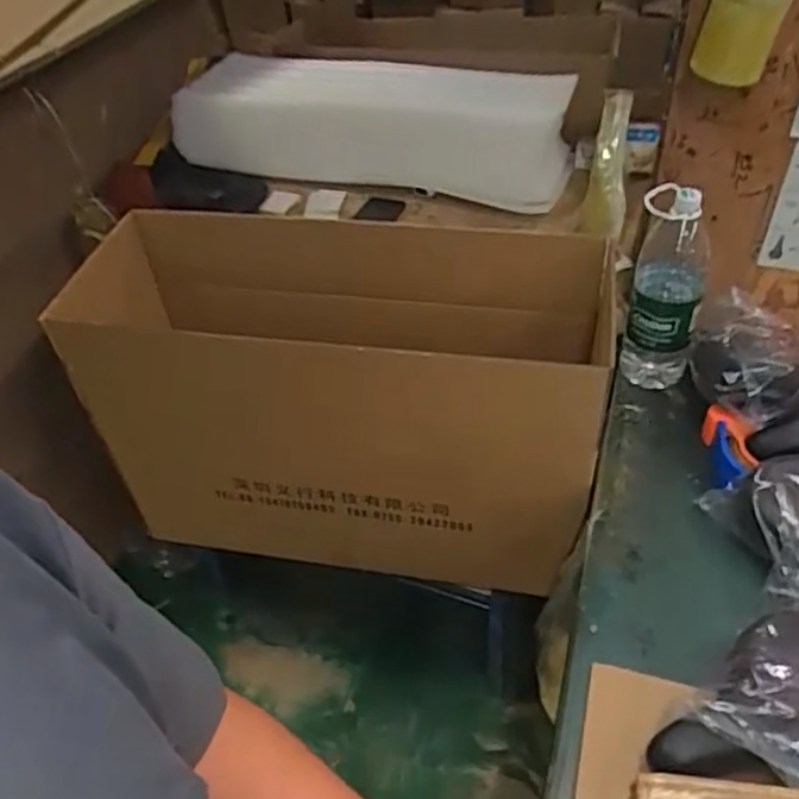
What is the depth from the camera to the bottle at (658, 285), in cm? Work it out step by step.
Edge pixels: (683, 185), (652, 389)
True span parallel to the image plane: about 30.9 cm
Span in the image = sqrt((683 - 652)^2 + (389 - 185)^2) = 206 px
Focal length: about 760 px
Depth = focal length * true span / span in the image = 760 * 30.9 / 206 = 114.0 cm
